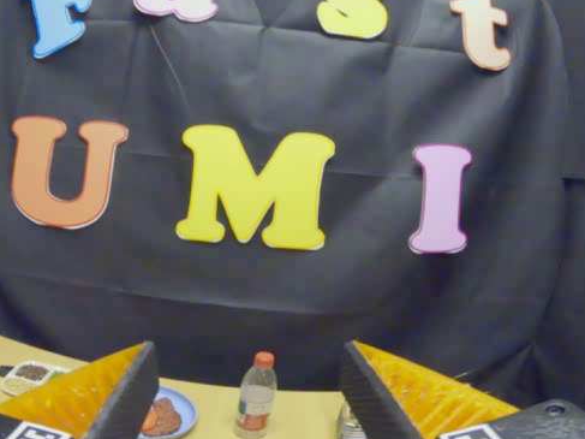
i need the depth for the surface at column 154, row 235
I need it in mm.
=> Around 878mm
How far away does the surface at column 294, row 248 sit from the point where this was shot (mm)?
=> Around 921mm
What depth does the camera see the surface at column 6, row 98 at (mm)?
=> Around 773mm
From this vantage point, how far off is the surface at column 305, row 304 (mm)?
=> Around 931mm
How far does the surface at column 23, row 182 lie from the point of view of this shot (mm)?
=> Around 799mm
